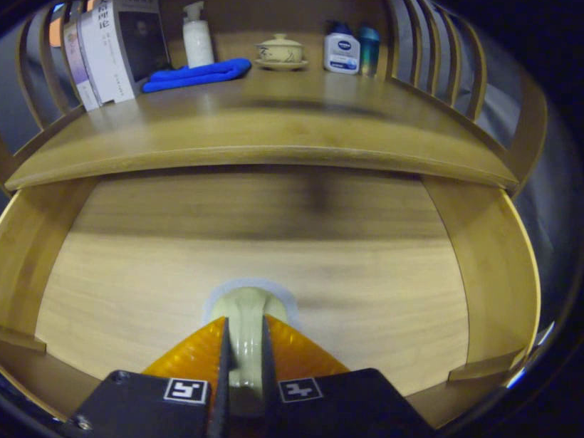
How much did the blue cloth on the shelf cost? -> I can't tell what the blue cloth cost from a photo.
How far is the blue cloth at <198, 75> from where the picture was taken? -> Estimated at 8.6 inches.
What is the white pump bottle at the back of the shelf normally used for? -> It's normally used for dispensing a liquid, such as soap or lotion, by pressing the pump.
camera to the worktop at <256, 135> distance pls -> Roughly 4.8 inches from the viewpoint.
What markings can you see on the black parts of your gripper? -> Each black part has a square black-and-white marker on it.
